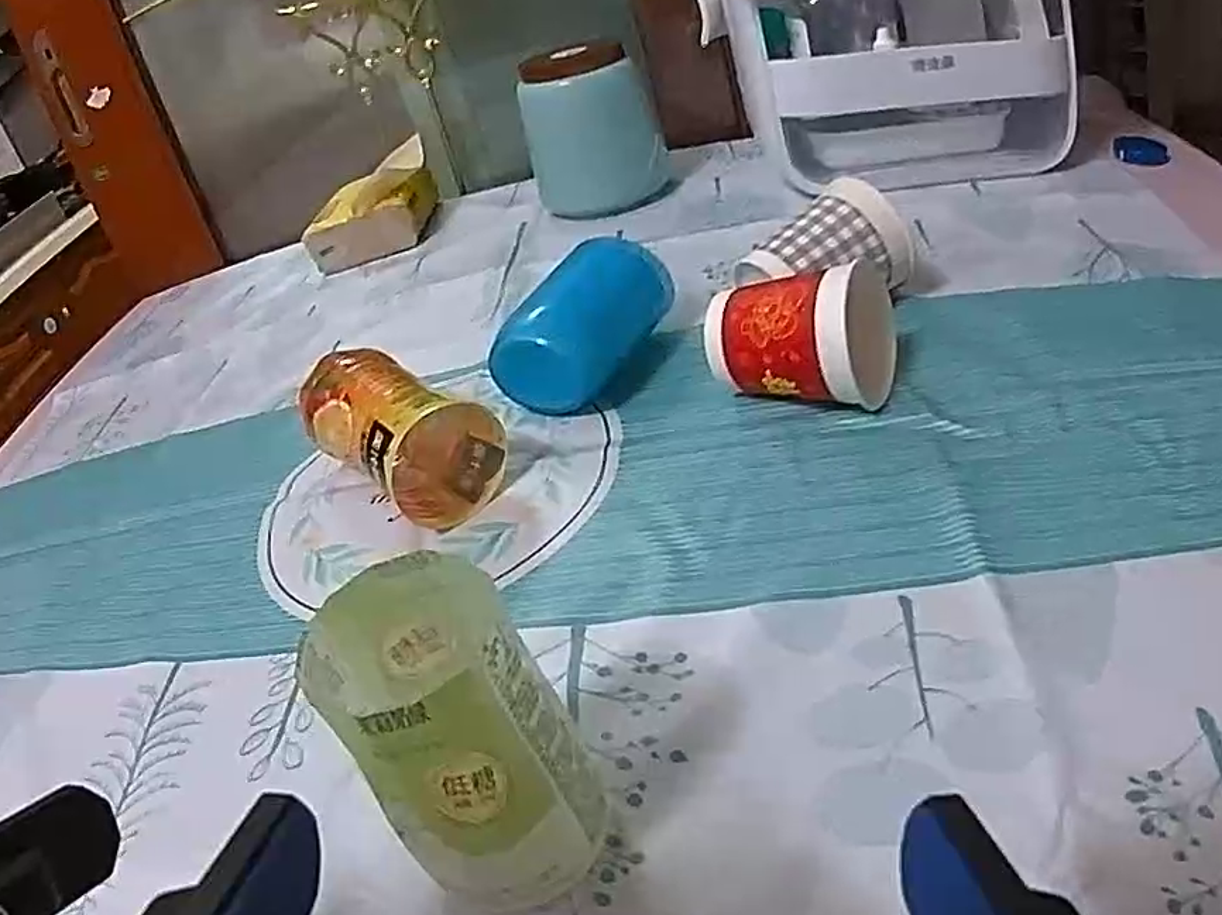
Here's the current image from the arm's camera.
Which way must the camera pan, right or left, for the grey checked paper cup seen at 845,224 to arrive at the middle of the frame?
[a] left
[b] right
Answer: [b]
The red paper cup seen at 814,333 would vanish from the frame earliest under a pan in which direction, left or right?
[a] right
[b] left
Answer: [b]
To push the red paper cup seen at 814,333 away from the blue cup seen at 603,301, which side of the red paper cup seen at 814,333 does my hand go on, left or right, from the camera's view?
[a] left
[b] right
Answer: [a]
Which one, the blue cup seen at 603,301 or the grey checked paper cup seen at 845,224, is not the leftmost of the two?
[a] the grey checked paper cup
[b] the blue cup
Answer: [a]
